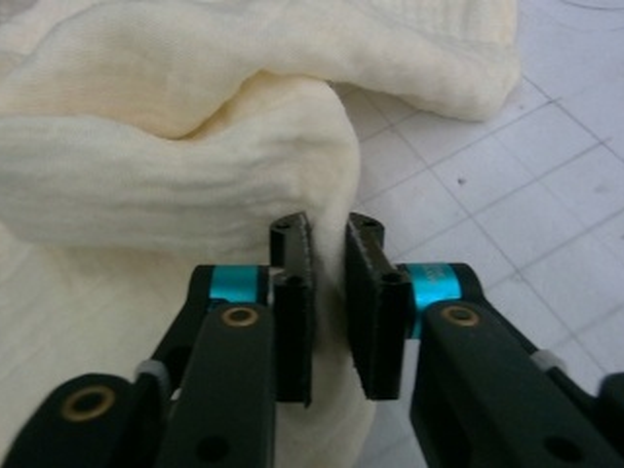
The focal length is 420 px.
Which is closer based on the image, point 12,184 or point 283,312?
point 283,312

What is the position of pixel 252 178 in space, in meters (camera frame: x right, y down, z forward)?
(-0.015, -0.014, 0.103)

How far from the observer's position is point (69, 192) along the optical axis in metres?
0.098

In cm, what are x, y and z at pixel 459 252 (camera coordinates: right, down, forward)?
(4.1, 0.5, 12.2)

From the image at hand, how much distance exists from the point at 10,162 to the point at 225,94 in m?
0.056

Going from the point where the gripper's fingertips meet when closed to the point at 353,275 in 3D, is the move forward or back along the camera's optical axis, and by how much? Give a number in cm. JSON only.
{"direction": "back", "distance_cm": 2.3}

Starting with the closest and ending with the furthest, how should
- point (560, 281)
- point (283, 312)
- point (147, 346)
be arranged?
point (283, 312)
point (147, 346)
point (560, 281)

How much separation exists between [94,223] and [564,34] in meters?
0.166

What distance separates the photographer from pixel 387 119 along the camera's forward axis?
0.143 metres

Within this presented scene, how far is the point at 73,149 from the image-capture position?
0.313 feet

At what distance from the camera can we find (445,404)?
64 millimetres

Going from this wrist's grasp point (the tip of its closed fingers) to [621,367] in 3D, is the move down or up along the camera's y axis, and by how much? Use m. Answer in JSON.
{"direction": "down", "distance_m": 0.023}

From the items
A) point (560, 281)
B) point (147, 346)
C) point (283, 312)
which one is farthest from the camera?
point (560, 281)

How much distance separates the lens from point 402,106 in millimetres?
145

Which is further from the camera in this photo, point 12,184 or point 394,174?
point 394,174

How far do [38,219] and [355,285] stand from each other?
8.3cm

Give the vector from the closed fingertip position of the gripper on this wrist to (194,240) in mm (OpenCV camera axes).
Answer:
(-30, -7, -5)

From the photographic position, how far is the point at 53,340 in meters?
0.099

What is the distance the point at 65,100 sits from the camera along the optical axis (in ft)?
0.366

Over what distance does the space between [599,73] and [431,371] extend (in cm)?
13.2

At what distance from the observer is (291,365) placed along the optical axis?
0.251 ft

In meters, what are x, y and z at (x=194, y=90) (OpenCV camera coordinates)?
(-0.033, -0.040, 0.115)

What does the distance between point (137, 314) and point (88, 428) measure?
54 mm

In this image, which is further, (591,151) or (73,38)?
(591,151)

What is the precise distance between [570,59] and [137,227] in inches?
5.91

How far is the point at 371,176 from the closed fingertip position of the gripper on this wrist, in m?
0.039

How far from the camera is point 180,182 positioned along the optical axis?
100 millimetres
